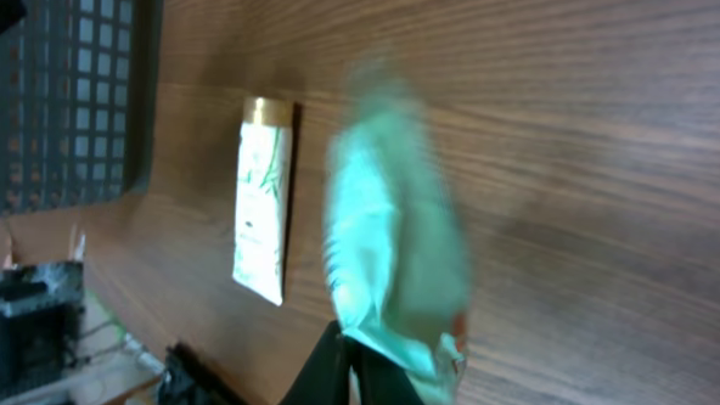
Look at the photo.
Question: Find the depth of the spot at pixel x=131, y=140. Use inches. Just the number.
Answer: 22.1

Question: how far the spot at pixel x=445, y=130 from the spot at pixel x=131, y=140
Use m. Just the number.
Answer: 0.475

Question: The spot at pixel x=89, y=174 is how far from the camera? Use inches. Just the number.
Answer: 20.8

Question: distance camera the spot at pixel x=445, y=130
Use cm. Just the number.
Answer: 29.7

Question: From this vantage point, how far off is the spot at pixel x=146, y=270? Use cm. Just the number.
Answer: 62.7

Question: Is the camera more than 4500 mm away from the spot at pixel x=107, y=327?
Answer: nope

